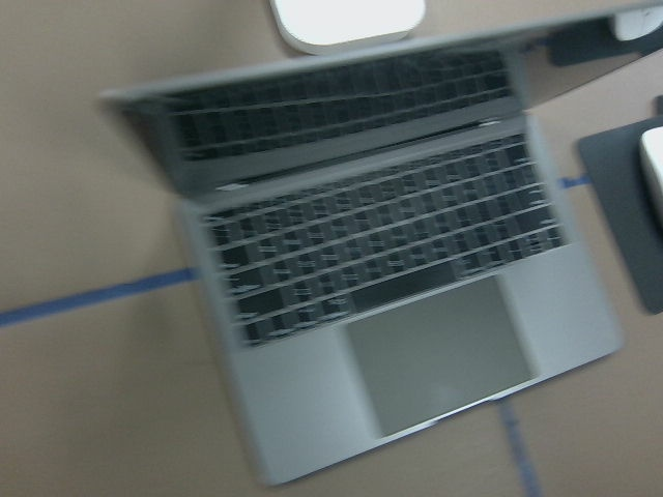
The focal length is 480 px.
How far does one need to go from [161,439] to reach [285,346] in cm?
10.3

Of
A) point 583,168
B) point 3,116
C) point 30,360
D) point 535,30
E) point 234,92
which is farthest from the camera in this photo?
point 583,168

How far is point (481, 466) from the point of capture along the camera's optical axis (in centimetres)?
36.1

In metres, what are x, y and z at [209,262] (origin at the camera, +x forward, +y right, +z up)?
(0.347, -0.088, -0.008)

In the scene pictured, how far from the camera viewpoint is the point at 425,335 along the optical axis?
365mm

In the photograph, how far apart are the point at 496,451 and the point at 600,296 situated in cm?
15.3

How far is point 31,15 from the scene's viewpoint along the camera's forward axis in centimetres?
35.8

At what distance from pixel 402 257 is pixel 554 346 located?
0.141 metres

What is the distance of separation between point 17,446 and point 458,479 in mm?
304

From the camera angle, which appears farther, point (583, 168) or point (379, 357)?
point (583, 168)

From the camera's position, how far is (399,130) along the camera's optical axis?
1.233 ft

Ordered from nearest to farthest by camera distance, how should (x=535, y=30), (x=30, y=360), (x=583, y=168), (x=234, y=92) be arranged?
1. (x=234, y=92)
2. (x=535, y=30)
3. (x=30, y=360)
4. (x=583, y=168)

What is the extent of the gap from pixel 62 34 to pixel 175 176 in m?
0.168

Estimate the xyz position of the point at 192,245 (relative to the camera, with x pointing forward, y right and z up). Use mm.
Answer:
(347, -101, 4)

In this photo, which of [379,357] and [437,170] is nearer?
[379,357]

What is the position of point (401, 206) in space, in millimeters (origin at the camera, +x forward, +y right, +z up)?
(379, 55, 35)

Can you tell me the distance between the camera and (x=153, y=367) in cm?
33.2

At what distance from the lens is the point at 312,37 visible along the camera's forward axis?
37.7 centimetres

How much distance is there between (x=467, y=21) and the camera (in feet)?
1.404

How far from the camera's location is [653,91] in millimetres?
452

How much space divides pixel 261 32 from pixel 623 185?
338 millimetres

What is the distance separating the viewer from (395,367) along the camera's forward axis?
14.08 inches

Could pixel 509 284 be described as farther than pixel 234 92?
Yes
